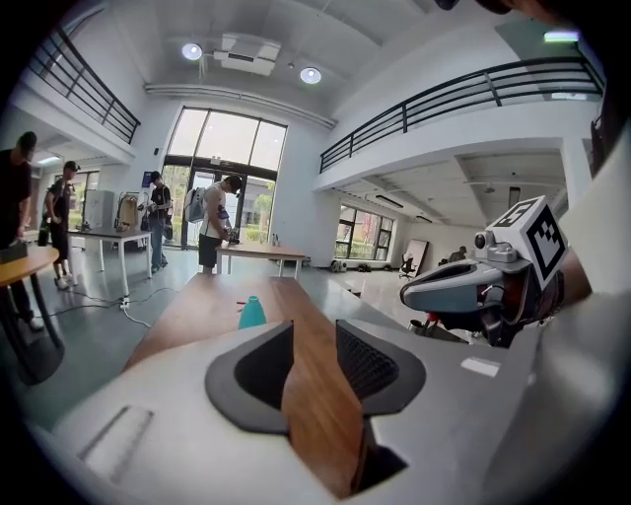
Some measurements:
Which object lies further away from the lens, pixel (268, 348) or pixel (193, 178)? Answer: pixel (193, 178)
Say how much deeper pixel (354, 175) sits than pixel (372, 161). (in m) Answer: 0.45
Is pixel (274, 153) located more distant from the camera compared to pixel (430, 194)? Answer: yep
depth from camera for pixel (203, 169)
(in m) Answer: 3.12
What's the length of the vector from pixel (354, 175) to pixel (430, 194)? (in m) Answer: 2.10
